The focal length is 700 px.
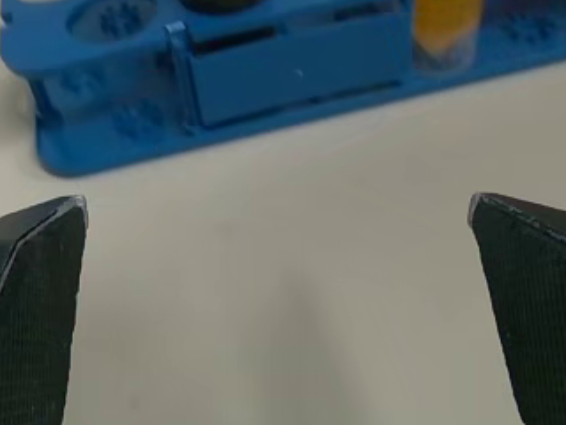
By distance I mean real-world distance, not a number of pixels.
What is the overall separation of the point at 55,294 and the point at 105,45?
13.6 cm

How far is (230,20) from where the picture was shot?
0.684ft

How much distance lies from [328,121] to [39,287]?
0.169m

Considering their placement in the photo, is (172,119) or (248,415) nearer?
(248,415)

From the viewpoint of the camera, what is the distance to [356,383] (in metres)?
0.171

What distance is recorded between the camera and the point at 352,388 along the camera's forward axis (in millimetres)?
171

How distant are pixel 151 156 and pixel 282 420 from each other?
4.05 inches

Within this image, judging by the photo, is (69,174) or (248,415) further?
(69,174)

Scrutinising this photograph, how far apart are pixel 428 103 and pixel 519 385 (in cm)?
15.8

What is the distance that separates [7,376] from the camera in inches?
2.71

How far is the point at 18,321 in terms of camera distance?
72mm

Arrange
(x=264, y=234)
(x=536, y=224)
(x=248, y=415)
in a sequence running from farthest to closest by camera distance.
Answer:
(x=264, y=234) > (x=248, y=415) > (x=536, y=224)

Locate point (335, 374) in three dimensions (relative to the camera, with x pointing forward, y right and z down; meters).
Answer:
(0.174, 0.012, 0.038)

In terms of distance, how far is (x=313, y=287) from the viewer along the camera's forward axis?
0.193m

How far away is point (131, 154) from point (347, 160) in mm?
70

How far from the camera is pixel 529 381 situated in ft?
0.302

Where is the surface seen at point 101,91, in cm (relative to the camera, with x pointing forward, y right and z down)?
(24.8, -6.5, -4.3)

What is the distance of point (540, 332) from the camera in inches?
3.47

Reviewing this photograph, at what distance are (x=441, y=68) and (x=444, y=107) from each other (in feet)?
0.048

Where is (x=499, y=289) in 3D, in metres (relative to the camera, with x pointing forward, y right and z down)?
(0.101, 0.029, 0.010)

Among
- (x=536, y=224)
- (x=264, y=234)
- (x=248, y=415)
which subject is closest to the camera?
(x=536, y=224)

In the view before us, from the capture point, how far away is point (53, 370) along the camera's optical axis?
0.279ft

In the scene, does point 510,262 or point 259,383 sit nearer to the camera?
point 510,262
